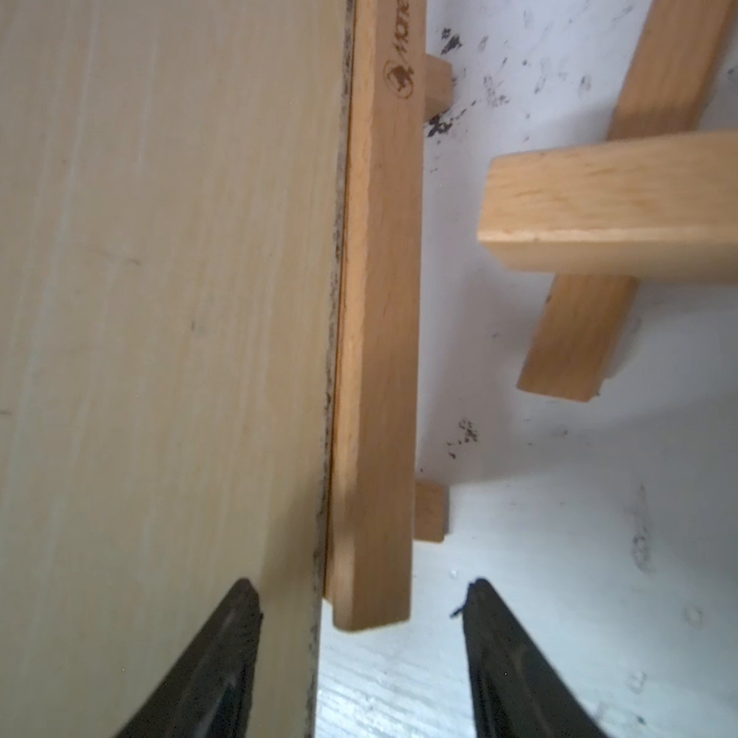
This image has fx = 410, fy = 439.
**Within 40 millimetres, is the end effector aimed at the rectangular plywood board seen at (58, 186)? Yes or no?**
no

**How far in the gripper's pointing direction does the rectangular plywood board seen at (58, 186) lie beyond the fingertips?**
Only counting the approach direction, the rectangular plywood board seen at (58, 186) is forward of the fingertip plane by 3.3 centimetres.

